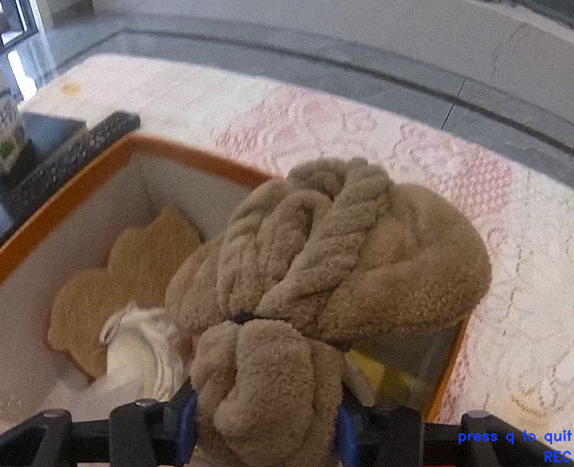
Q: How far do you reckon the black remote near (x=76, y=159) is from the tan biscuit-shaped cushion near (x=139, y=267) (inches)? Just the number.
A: 9.0
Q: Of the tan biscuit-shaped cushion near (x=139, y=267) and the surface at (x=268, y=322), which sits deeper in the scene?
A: tan biscuit-shaped cushion near (x=139, y=267)
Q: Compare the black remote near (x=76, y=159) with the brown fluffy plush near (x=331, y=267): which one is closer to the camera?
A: brown fluffy plush
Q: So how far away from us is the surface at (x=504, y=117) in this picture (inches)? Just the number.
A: 49.2
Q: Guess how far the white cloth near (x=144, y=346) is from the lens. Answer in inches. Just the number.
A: 7.8
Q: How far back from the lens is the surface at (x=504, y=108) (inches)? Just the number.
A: 50.8
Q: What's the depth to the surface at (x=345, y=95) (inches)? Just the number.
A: 51.1
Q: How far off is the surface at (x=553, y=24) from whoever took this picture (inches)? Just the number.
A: 46.5
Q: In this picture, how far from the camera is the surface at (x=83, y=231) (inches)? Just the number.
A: 9.0
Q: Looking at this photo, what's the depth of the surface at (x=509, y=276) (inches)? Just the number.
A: 12.2
